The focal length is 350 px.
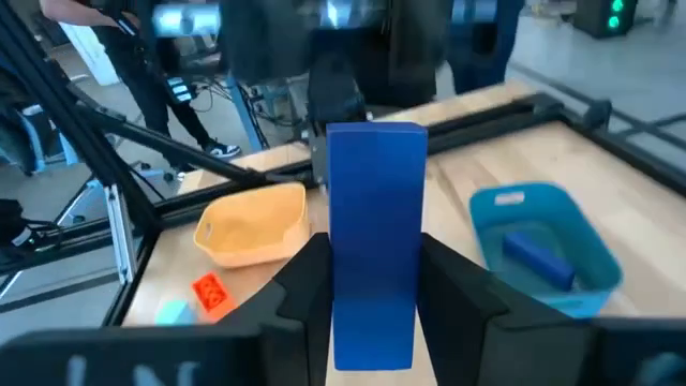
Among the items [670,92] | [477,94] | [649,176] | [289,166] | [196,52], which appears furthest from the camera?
[670,92]

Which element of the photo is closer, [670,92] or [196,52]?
[196,52]

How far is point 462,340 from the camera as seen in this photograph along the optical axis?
0.070 m

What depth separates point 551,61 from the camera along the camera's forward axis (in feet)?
8.954

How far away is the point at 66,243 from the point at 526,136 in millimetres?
814

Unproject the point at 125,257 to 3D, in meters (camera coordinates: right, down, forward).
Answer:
(-0.328, 0.102, 0.522)

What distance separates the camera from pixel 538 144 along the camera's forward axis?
1.792 feet

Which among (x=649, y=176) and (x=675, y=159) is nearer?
(x=649, y=176)

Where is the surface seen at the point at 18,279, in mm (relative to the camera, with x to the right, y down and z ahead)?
(-1849, 508, 1960)

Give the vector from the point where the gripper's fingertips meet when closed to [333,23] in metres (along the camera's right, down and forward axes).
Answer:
(-0.015, -0.106, 0.070)

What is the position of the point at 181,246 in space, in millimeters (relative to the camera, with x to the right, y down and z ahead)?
(-256, 88, 550)

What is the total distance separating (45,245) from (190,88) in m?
1.305

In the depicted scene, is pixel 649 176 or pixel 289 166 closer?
pixel 649 176

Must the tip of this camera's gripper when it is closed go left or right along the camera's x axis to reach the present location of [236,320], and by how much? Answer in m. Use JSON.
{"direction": "left", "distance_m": 0.028}

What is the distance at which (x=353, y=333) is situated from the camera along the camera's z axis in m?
0.099

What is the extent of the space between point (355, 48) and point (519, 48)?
349.3 cm

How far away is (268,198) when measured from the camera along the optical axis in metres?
0.511

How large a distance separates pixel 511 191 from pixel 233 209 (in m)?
0.382

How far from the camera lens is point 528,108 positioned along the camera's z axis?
60.5 cm

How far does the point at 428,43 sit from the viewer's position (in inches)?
5.18

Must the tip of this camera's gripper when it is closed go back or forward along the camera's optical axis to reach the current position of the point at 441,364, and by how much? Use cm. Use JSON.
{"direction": "back", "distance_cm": 2.8}

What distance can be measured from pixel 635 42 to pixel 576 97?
1.051 metres

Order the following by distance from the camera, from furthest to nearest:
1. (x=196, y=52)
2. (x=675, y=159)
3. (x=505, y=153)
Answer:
(x=675, y=159), (x=505, y=153), (x=196, y=52)

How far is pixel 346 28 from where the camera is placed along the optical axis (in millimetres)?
183

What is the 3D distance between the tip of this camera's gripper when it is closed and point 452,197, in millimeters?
414

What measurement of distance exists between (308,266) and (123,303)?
0.515 meters

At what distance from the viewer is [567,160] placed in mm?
501
